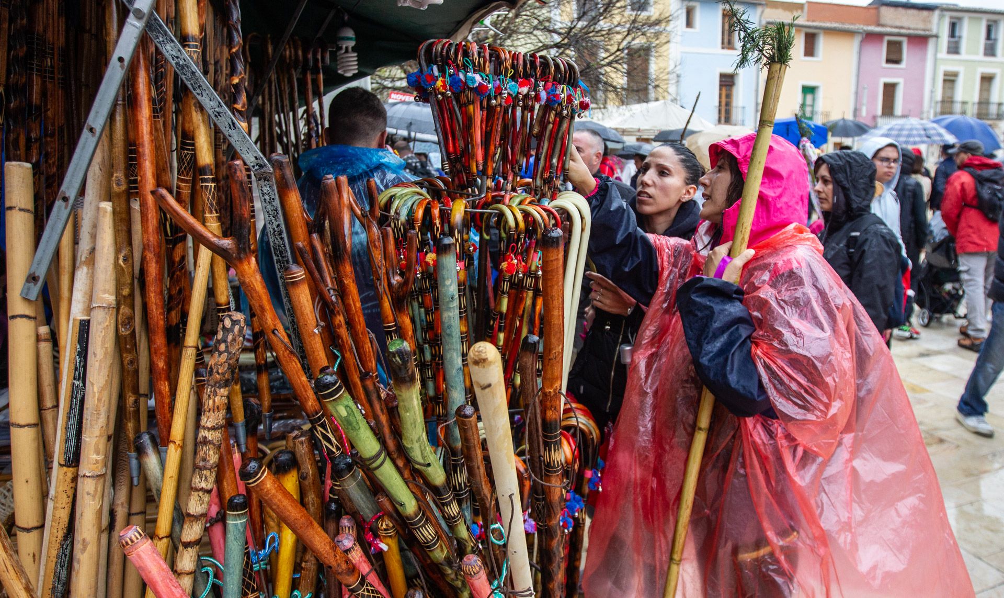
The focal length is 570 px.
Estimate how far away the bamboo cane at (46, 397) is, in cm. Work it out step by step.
Edge pixels: (43, 325), (52, 466)
Actual size ~ 29.4 cm
Apparent size = sqrt((52 - 43)**2 + (466 - 325)**2) = 141 px
Distance from the camera = focal length * actual size / apparent size = 570 * 29.4 / 141 = 118.9 cm
